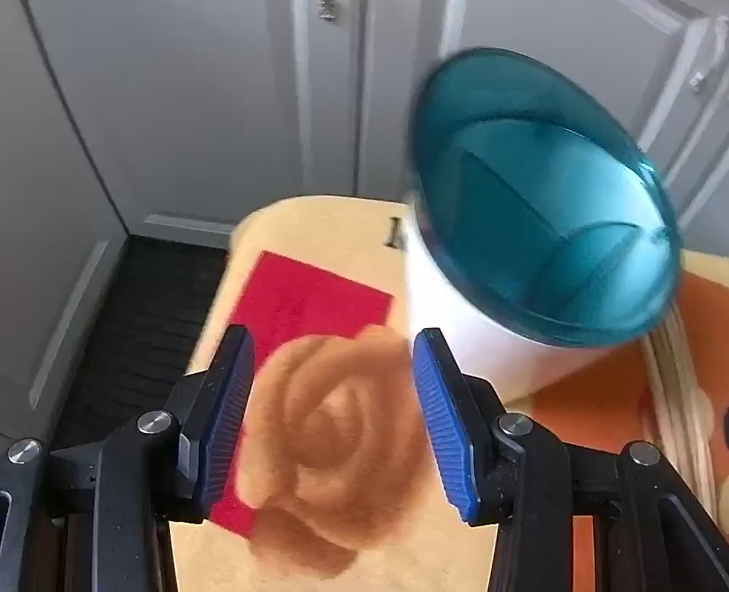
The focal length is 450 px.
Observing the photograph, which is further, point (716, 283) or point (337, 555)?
point (716, 283)

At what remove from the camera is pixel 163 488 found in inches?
2.70

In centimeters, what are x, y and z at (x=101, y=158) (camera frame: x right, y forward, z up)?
(-43.2, 62.4, 21.6)

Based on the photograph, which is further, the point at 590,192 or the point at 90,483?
the point at 590,192

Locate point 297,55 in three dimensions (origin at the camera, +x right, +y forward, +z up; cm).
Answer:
(-7.2, 44.2, 26.4)

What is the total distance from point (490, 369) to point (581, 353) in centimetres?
4.1

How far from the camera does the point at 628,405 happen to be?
0.774 ft

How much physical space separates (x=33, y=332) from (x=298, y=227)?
551 mm

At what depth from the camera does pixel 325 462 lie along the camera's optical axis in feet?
0.714

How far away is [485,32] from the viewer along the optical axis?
0.393 m

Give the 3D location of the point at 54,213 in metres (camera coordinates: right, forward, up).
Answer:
(-0.477, 0.566, 0.112)

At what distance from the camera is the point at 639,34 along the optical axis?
355 millimetres

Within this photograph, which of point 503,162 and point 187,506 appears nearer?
point 187,506

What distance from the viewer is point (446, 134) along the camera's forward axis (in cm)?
17.0

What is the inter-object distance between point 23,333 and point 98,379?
18.4 cm

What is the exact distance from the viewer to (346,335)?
10.00 inches

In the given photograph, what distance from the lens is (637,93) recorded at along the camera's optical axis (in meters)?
0.420

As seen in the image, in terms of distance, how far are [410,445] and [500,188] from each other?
13.4 cm

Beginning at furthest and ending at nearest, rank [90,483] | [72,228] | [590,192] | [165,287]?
1. [165,287]
2. [72,228]
3. [590,192]
4. [90,483]

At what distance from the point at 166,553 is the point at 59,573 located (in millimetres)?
24

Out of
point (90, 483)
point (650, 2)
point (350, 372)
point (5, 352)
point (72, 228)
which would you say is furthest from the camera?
point (72, 228)

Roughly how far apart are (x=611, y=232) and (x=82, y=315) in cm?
79.3

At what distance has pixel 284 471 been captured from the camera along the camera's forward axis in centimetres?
21.3
